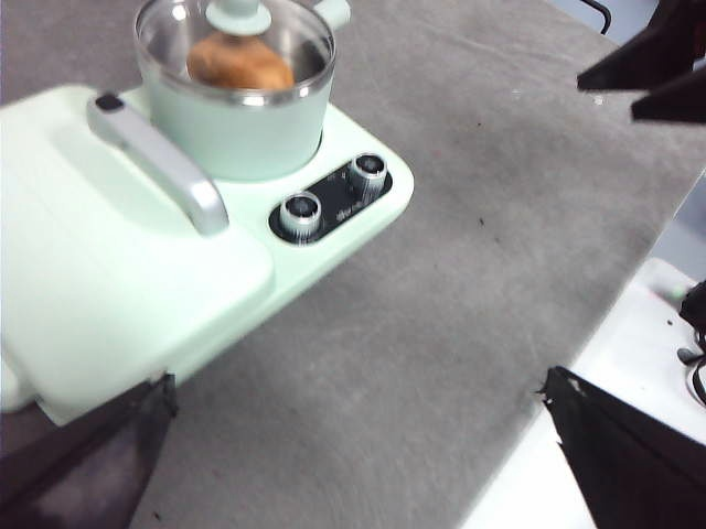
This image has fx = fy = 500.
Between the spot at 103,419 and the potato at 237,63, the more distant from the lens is the potato at 237,63.
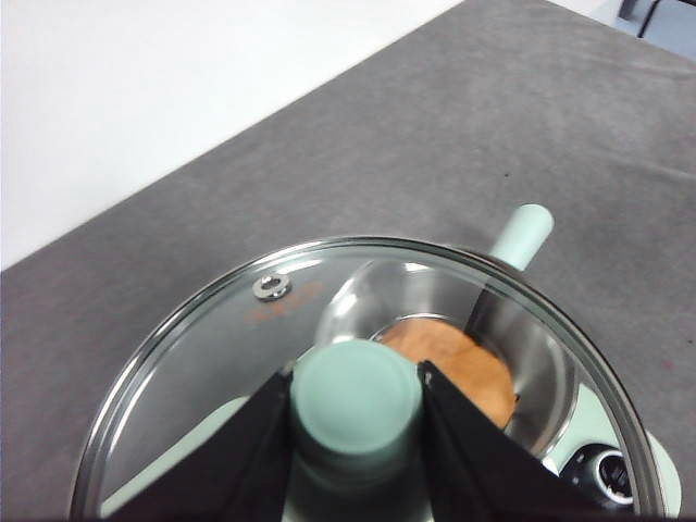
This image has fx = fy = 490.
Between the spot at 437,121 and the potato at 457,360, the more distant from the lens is the spot at 437,121.
